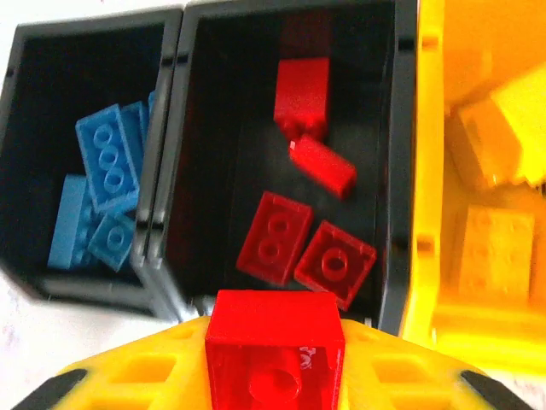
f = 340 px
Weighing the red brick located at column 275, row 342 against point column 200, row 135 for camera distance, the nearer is the red brick located at column 275, row 342.
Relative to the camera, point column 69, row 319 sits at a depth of 260 mm.
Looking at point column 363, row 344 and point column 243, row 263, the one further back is point column 243, row 263.
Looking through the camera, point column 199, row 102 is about 186 mm away.
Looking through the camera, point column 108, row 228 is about 237 mm away.
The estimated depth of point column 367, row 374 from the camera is 63 mm.
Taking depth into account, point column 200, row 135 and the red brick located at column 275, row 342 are 143 mm apart.
